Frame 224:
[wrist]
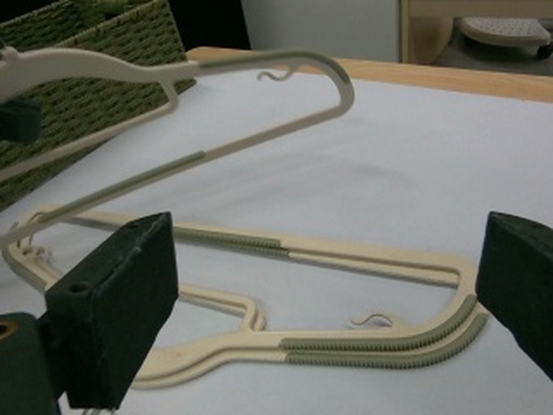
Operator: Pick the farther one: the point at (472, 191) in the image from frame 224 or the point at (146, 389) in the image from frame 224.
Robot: the point at (472, 191) in the image from frame 224
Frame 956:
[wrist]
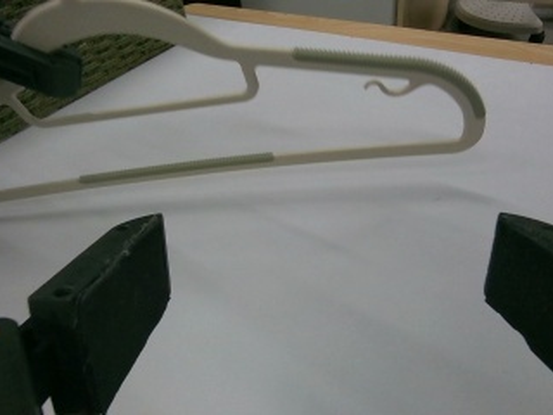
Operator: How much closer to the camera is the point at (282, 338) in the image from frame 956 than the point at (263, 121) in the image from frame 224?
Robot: 237 millimetres
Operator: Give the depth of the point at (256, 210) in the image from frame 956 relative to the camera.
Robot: 272 millimetres
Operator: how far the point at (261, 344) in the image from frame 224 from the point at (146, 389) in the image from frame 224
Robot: 75 millimetres
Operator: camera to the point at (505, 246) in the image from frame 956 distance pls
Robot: 87 millimetres
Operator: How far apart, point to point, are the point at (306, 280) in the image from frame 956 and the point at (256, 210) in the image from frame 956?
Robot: 72 millimetres
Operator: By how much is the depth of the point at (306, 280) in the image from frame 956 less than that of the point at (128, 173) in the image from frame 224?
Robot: 196 millimetres
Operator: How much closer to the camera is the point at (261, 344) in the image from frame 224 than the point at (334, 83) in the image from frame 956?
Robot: 153 millimetres
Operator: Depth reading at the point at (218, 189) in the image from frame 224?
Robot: 362 millimetres
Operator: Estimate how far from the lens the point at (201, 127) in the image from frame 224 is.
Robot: 460 millimetres
